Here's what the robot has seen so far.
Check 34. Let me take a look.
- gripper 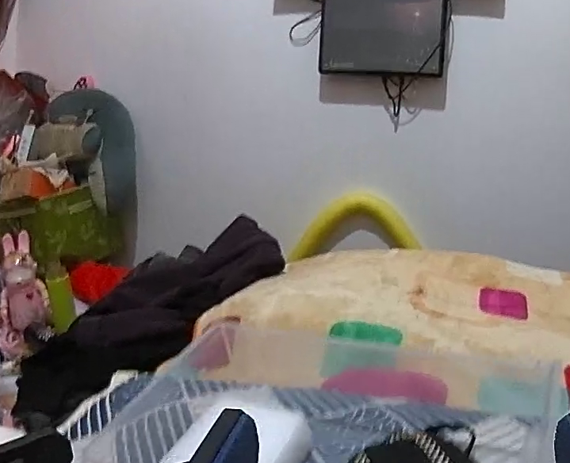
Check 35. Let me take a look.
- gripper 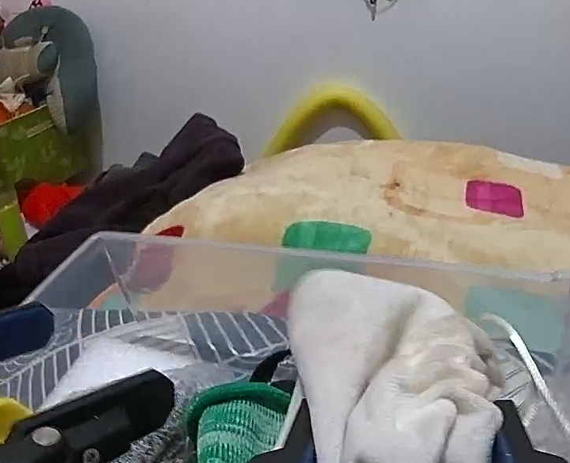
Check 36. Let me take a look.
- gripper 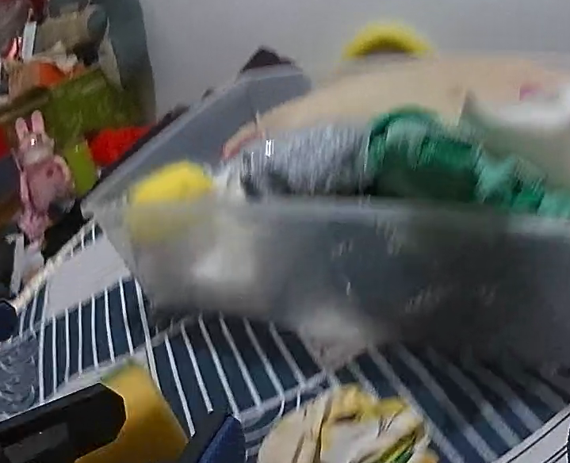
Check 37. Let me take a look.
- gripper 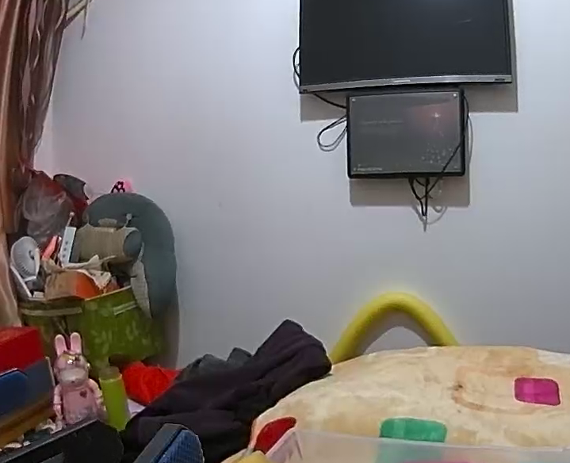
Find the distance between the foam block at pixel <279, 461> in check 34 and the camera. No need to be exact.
approximately 1 ft
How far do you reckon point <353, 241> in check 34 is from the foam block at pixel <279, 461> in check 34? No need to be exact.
approximately 5 ft
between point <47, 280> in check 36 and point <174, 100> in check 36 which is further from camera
point <174, 100> in check 36
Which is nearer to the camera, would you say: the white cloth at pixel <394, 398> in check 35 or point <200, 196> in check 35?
the white cloth at pixel <394, 398> in check 35
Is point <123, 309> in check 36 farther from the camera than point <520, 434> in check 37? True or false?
false
